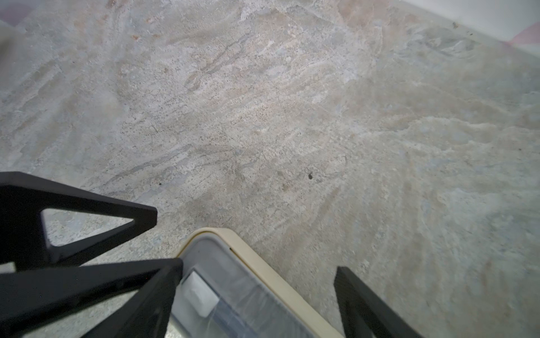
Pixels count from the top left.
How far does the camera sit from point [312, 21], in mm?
232 mm
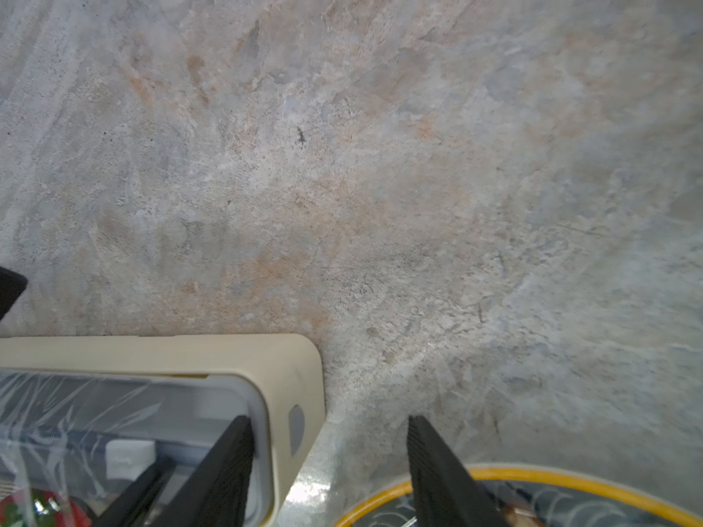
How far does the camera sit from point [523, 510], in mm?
109 mm
